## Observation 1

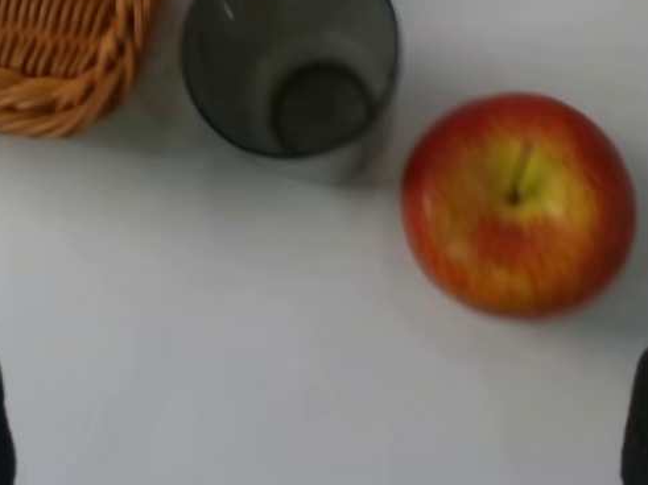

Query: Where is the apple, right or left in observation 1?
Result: right
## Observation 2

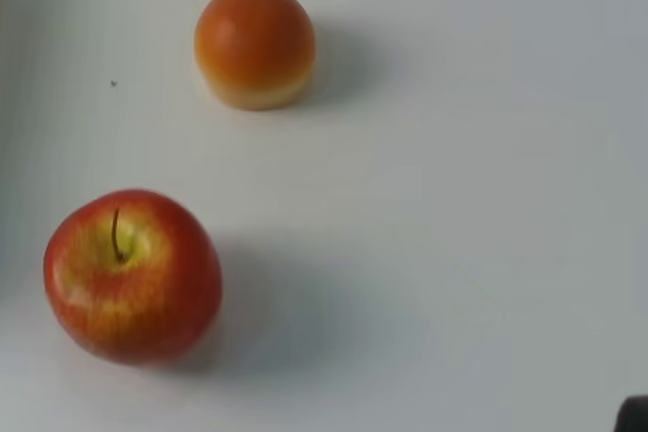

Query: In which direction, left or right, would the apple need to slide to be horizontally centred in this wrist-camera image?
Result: right
